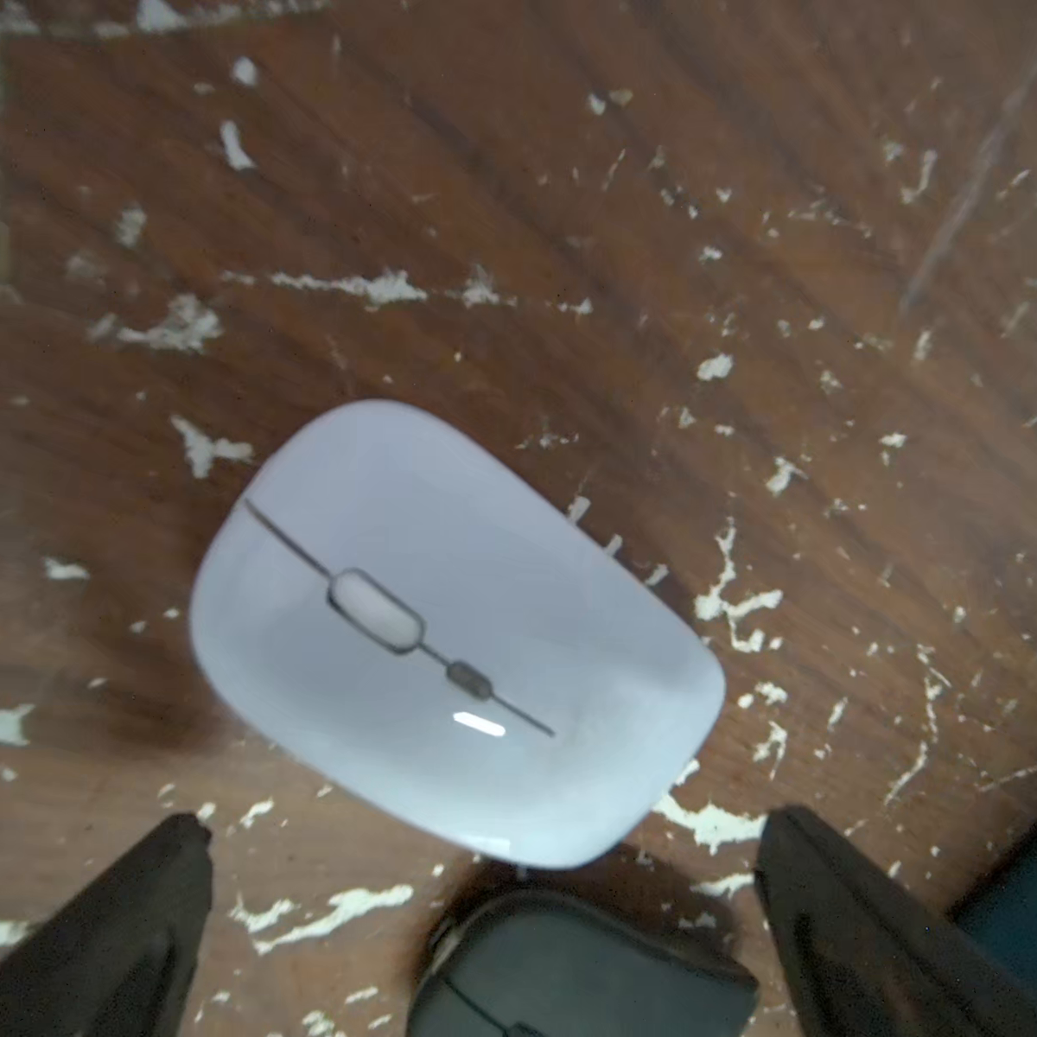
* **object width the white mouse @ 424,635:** 2.2 inches
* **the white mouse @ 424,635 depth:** 3.5 inches
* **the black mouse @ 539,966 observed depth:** 5.0 inches
